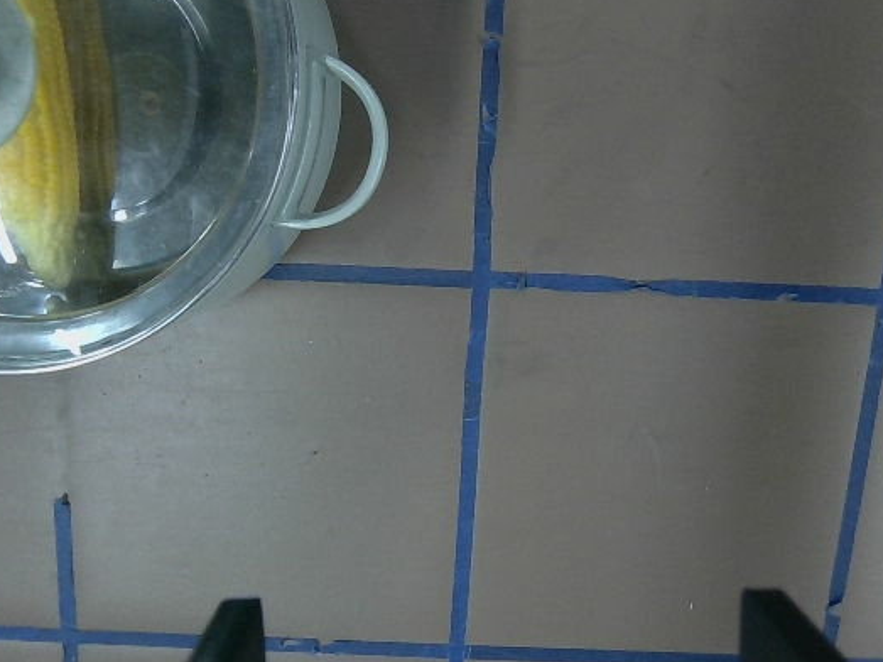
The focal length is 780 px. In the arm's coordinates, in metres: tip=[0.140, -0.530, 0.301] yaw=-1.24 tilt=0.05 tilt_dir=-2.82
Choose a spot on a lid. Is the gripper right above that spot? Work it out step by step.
Lid: pixel (167, 176)
Spot straight below the gripper: (461, 355)
Gap right in the picture ≈ -0.150 m
Gap up in the picture ≈ 0.104 m
Picture right, in the arm's axes = (cos(yaw), sin(yaw)) = (cos(-1.24), sin(-1.24)) = (0.325, -0.946)
Picture up, in the arm's axes = (-sin(yaw), cos(yaw)) = (0.946, 0.325)
Move = gap right × picture right + gap up × picture up = -0.150 × (0.325, -0.946) + 0.104 × (0.946, 0.325) = (0.050, 0.176) m
Target = tip + move = (0.140, -0.530) + (0.050, 0.176) = (0.190, -0.354) m
Length of the move = √(0.050² + 0.176²) = 0.183 m
Lined up (within 0.02 m)? 0.183 ≥ 0.02, so no
